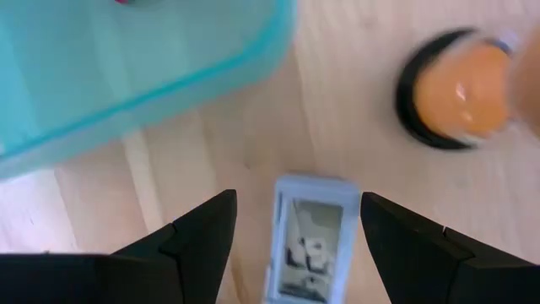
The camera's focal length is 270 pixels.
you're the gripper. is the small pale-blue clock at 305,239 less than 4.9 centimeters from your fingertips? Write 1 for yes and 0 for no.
1

